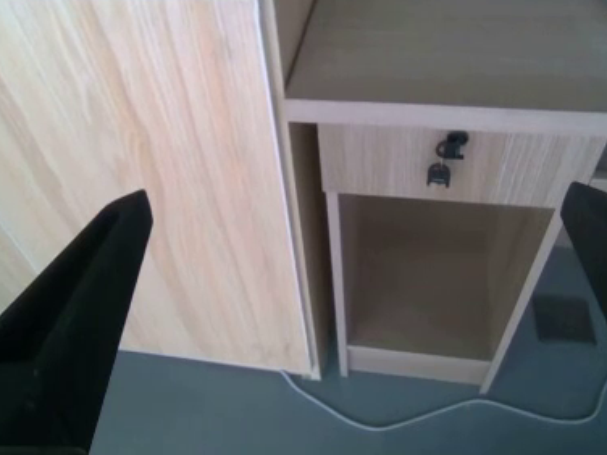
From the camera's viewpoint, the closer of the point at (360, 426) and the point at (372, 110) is the point at (372, 110).
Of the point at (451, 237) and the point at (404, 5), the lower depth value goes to the point at (404, 5).
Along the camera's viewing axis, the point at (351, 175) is 575 mm out.
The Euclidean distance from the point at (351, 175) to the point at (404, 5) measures 201 mm.
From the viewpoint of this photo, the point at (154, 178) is 608 mm away.
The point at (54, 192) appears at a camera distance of 659 mm.
